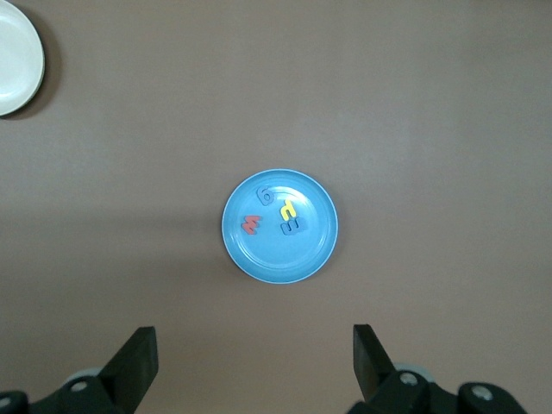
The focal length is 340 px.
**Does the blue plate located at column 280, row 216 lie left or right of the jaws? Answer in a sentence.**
The answer is right.

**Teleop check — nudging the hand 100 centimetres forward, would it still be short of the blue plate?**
No

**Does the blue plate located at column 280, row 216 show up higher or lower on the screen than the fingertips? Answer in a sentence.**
The blue plate located at column 280, row 216 is higher in the picture.

